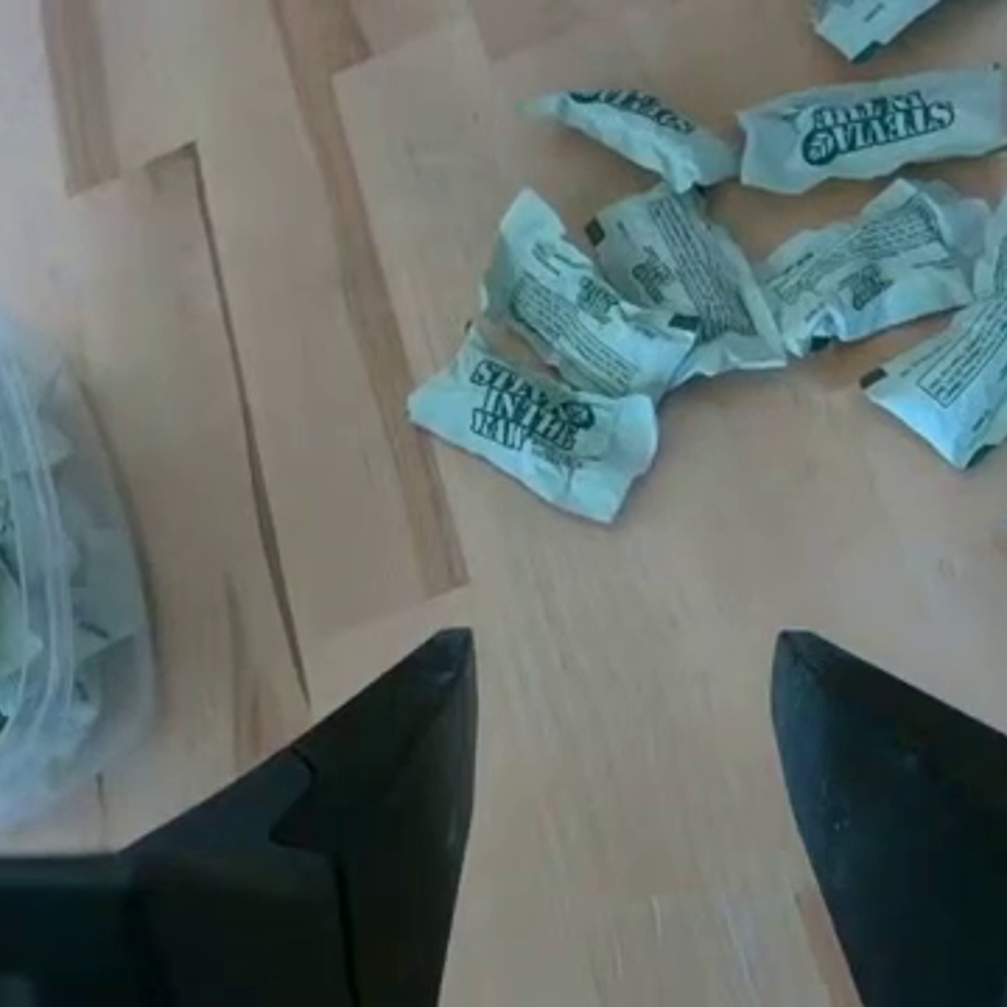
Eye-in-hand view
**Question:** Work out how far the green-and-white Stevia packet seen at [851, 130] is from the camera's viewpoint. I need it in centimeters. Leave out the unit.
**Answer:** 20.3

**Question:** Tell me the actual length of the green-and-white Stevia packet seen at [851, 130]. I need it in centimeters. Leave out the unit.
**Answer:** 5.8

